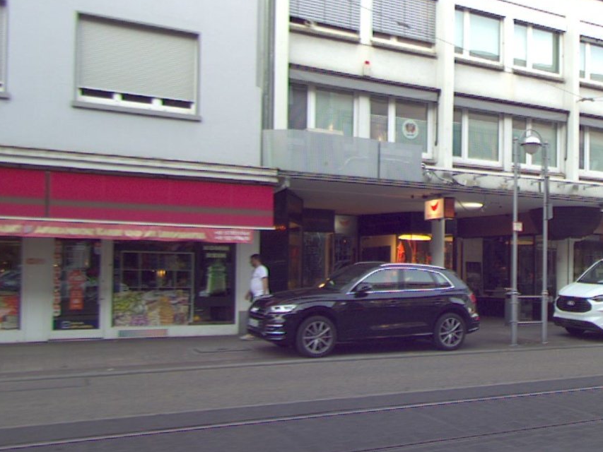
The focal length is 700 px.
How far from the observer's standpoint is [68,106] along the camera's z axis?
601 inches

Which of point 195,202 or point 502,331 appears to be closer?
point 195,202

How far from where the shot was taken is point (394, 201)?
20.2 metres

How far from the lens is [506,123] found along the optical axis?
19374mm

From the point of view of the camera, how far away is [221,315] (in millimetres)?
16157

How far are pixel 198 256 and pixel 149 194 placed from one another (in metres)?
2.22

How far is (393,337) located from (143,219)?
17.7 ft

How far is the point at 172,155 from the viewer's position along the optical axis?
46.7ft

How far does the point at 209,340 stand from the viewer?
14.2 m

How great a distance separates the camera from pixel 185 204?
14.4m

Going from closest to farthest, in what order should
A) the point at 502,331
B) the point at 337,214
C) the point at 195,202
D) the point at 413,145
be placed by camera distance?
the point at 195,202
the point at 502,331
the point at 413,145
the point at 337,214

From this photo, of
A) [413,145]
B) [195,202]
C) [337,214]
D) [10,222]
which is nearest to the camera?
[10,222]

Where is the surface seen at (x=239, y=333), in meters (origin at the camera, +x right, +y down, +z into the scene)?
(-1.26, 2.20, 15.27)

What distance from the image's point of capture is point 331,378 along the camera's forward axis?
948 cm

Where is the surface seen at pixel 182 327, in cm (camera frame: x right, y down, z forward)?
(-249, 211, 1579)

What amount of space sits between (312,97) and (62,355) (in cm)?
851

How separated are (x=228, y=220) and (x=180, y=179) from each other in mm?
1183

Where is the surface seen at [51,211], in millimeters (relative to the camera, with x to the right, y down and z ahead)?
(-4379, -229, 13709)

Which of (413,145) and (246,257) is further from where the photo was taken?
(413,145)

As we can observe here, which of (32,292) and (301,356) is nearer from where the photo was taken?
(301,356)

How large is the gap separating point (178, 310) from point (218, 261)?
1332 millimetres

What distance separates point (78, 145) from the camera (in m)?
15.3

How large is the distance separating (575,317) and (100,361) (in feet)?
33.4
